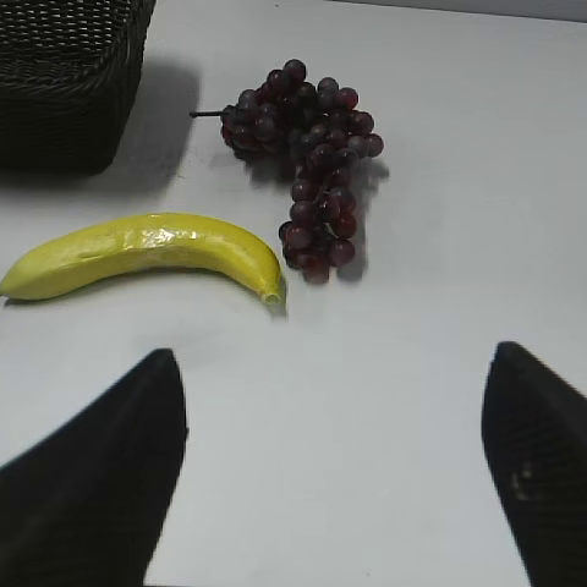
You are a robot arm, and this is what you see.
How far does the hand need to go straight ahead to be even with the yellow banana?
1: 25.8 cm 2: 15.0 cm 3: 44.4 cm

1

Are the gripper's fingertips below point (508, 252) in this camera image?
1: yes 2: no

1

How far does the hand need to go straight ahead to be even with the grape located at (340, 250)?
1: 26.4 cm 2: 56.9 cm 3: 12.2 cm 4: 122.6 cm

1

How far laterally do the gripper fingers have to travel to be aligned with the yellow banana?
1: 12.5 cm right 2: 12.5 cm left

2

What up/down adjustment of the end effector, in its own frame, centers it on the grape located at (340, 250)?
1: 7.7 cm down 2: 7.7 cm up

1

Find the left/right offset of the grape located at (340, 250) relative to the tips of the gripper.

0.6 cm right.

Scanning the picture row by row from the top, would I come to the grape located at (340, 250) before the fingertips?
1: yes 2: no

1

